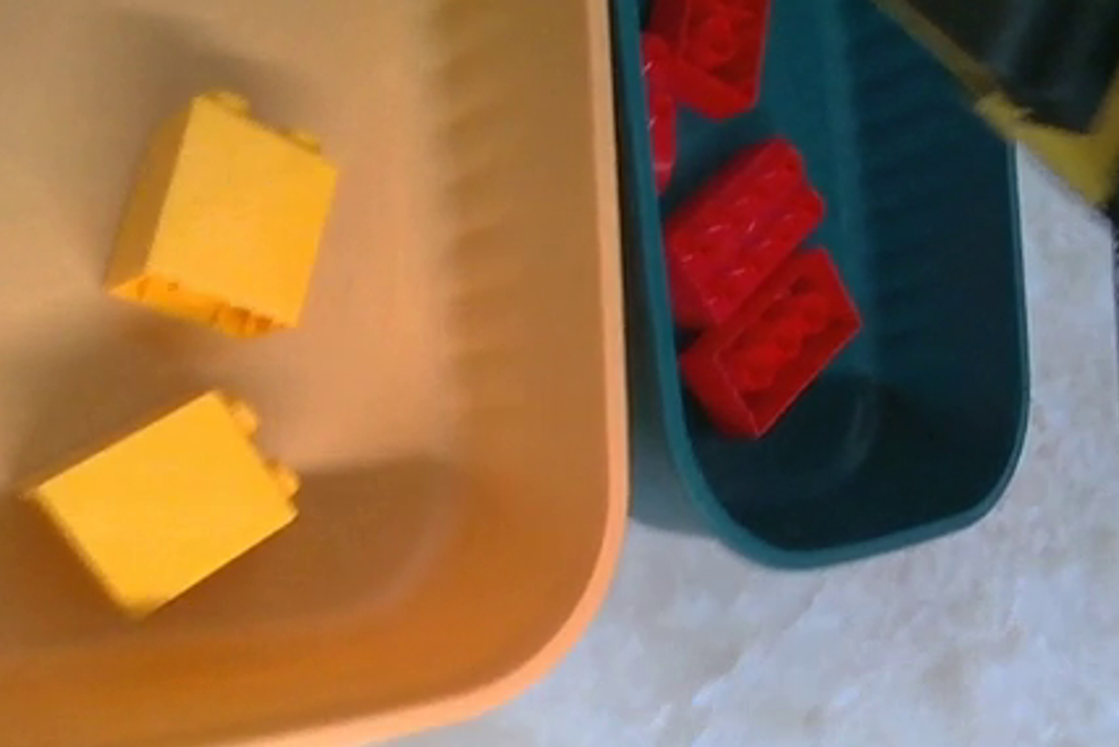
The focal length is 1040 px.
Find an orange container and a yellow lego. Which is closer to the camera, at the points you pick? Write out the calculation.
Orange container: at (423, 30), depth ≈ 27.2 cm
Yellow lego: at (218, 239), depth ≈ 21.1 cm
Depths: 21.1 < 27.2
Closer to the camera: yellow lego
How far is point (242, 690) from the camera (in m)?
0.214
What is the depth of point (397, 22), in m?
0.269
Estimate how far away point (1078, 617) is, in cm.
51.2
